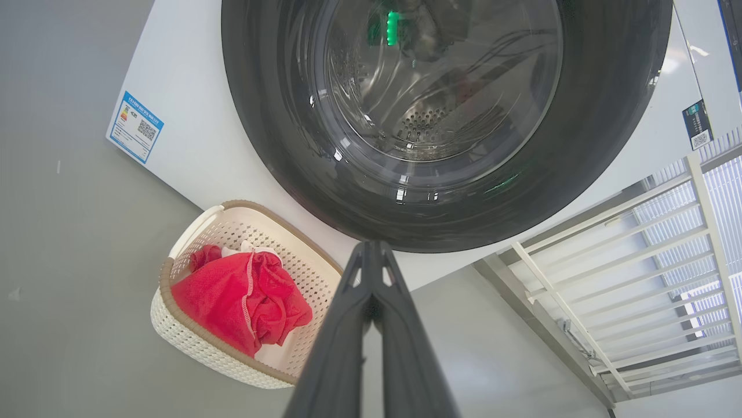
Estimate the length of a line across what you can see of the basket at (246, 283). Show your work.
Real size ≈ 25.7 cm
Opposite edges: (210, 367), (276, 215)
Size in pixels = sqrt((276 - 210)^2 + (367 - 215)^2) = 166 px
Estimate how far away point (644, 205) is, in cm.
143.8
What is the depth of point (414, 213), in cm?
44.0
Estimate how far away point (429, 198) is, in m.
0.433
